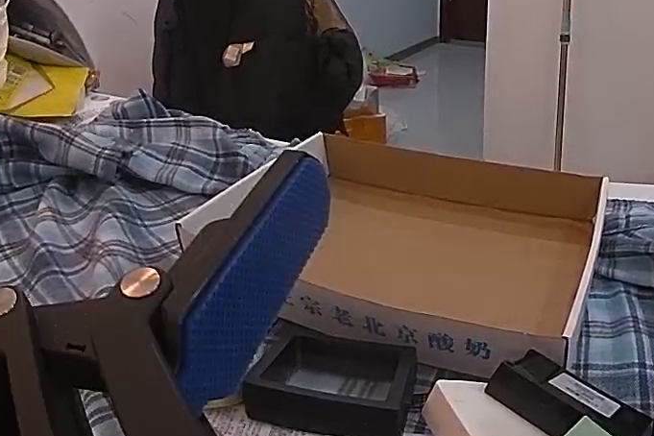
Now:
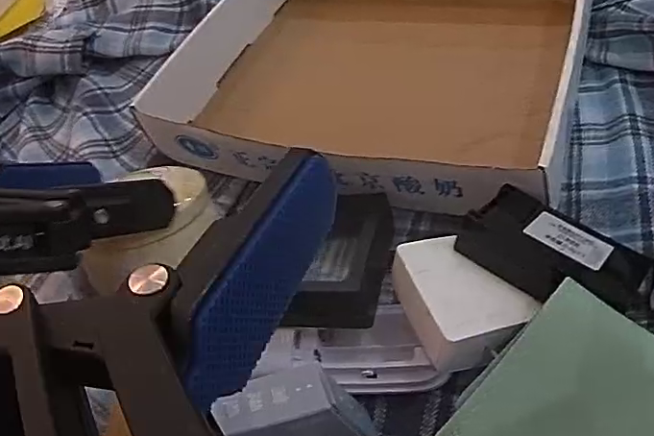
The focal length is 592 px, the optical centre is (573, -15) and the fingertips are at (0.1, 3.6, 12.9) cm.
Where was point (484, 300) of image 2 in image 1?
[510, 428]
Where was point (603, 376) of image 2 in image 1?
out of view
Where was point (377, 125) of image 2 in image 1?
[406, 297]
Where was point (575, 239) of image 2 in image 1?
[589, 394]
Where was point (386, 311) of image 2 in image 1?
out of view
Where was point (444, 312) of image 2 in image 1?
[476, 430]
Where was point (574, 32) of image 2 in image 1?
[595, 242]
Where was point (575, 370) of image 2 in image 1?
out of view
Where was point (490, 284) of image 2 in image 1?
[514, 419]
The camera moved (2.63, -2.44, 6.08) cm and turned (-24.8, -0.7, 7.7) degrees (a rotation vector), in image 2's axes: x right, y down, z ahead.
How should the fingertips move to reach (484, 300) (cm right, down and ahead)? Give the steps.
Same point in image 1: (510, 428)
Lens distortion: too large to triangulate
Estimated depth ≈ 18.4 cm
Right of the camera ≈ -3.1 cm
Down from the camera ≈ 11.0 cm
From the fingertips = (right, down, depth) - fingertips = (-3.1, 11.0, 18.4) - (0.1, 3.6, 12.9) = (-3.2, 7.4, 5.5) cm
Between the fingers? no
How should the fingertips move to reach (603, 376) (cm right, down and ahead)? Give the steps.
Same point in image 1: out of view, so can't triangulate
Estimated depth ≈ 15.9 cm
Right of the camera ≈ 1.0 cm
Down from the camera ≈ 12.5 cm
From the fingertips = (right, down, depth) - fingertips = (1.0, 12.5, 15.9) - (0.1, 3.6, 12.9) = (0.9, 8.9, 3.0) cm
Between the fingers? no
